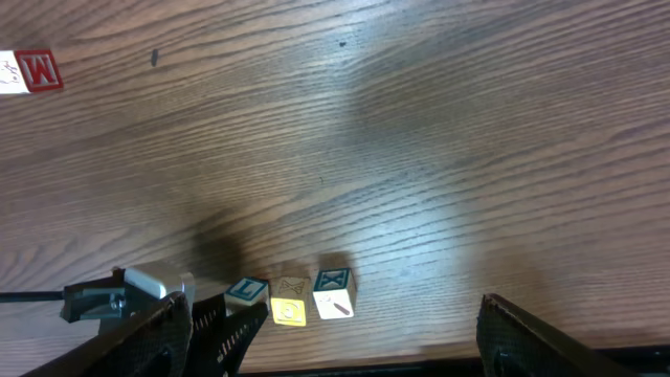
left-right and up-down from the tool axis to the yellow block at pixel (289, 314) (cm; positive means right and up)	-3.9, -15.6
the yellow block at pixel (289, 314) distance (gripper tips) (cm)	22.3
